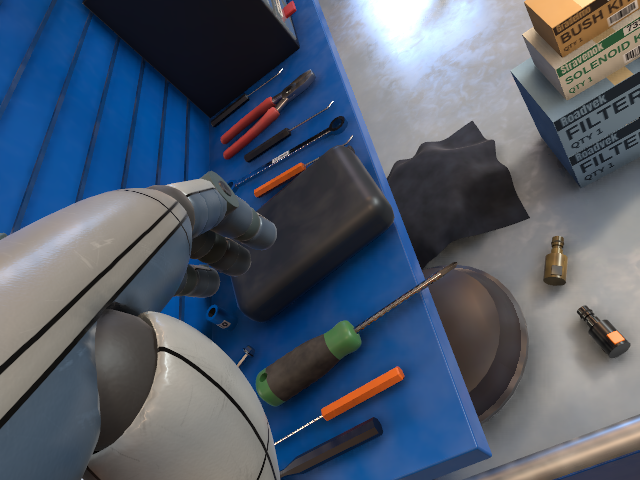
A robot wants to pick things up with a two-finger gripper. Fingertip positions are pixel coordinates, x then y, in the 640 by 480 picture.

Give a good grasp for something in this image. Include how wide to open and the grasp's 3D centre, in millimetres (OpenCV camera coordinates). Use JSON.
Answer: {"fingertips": [[331, 324], [355, 370]], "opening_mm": 54, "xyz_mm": [19, 92, 439]}

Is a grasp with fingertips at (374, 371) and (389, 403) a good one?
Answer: Yes

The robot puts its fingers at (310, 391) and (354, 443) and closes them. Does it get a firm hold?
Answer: No

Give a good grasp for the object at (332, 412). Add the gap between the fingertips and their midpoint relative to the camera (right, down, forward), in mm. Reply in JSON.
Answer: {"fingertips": [[359, 383], [368, 409]], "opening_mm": 23, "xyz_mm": [35, 125, 407]}

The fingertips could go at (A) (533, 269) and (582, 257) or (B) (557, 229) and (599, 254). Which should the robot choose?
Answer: A

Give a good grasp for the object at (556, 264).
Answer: [[541, 262], [577, 261]]

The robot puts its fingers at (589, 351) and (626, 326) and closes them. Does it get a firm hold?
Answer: Yes

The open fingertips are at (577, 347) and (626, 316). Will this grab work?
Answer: Yes

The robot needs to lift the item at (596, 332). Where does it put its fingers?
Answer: [[583, 342], [617, 319]]

